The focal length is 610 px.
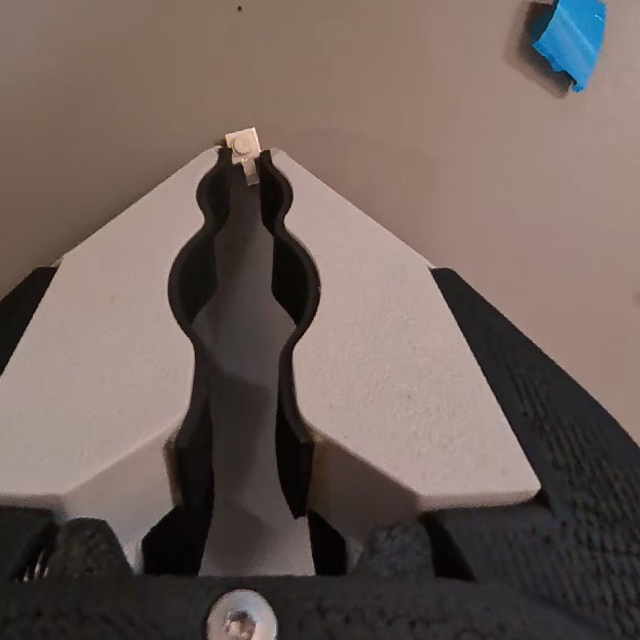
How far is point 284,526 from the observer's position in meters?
0.161

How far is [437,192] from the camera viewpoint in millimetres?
157

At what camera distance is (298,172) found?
117 mm

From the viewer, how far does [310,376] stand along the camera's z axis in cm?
8.1

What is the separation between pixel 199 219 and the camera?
10.3 centimetres

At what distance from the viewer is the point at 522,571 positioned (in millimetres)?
66

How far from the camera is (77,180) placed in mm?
144

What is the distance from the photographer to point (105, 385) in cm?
7.7

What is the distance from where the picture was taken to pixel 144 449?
0.231 feet
